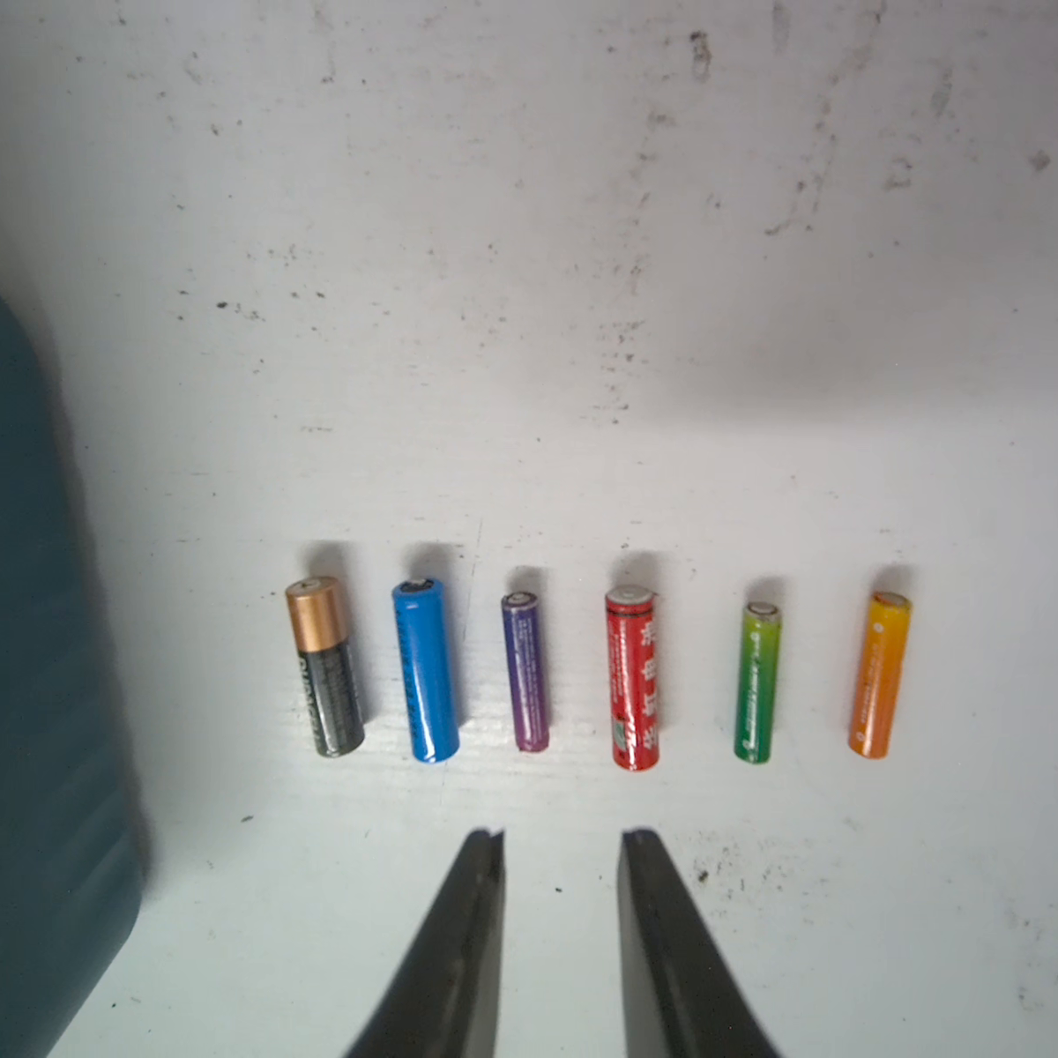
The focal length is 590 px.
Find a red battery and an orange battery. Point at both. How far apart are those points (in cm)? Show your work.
Red battery: at (630, 604), depth: about 15.5 cm
Orange battery: at (890, 607), depth: about 15.5 cm
Difference in the image plane: about 6.7 cm
Depth difference = 15.5 - 15.5 = 0.0 cm
Straight-line distance = sqrt(difference in the image plane^2 + depth difference^2) = sqrt(6.7^2 + 0.0^2) = 6.7 cm
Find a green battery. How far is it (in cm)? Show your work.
Pixel: (760, 629)
Edges: (752, 763), (763, 602)
Size in the image = sqrt((763 - 752)^2 + (763 - 602)^2) = 161 px
Real size: about 4.4 cm
Depth = focal length * real size / size in the image = 590 * 4.4 / 161 = 16.1 cm
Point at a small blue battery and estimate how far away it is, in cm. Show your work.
Pixel: (419, 597)
Edges: (416, 579), (435, 761)
Size in the image = sqrt((435 - 416)^2 + (761 - 579)^2) = 183 px
Real size: about 5.0 cm
Depth = focal length * real size / size in the image = 590 * 5.0 / 183 = 16.1 cm
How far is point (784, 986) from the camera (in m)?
0.20
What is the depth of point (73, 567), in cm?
16.6
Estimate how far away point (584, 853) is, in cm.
19.0
